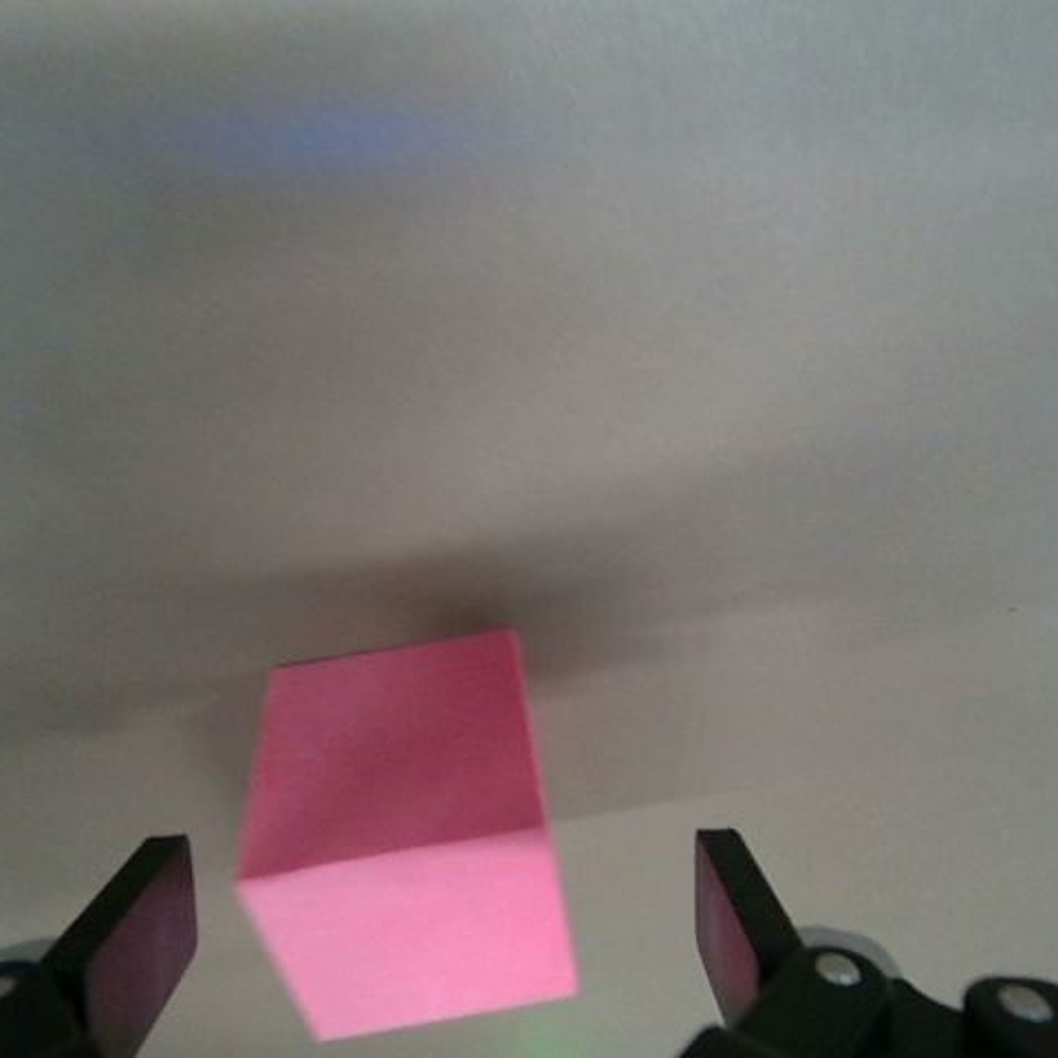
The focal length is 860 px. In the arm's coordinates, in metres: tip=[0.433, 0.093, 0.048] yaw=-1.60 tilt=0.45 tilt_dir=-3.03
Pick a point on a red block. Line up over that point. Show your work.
Red block: at (400, 860)
Spot straight below the gripper: (447, 843)
Error right in the picture: about -0.009 m
Error up in the picture: about 0.002 m
Picture right, in the arm's axes = (cos(yaw), sin(yaw)) = (cos(-1.60), sin(-1.60)) = (-0.029, -1.000)
Picture up, in the arm's axes = (-sin(yaw), cos(yaw)) = (1.000, -0.029)
Move = error right * picture right + error up * picture up = -0.009 * (-0.029, -1.000) + 0.002 * (1.000, -0.029) = (0.002, 0.009) m
Goal = tip + move = (0.433, 0.093) + (0.002, 0.009) = (0.435, 0.102) m
Length of the move = sqrt(0.002^2 + 0.009^2) = 0.009 m
Lined up before the move (within 0.02 m)? 0.009 < 0.02, so yes
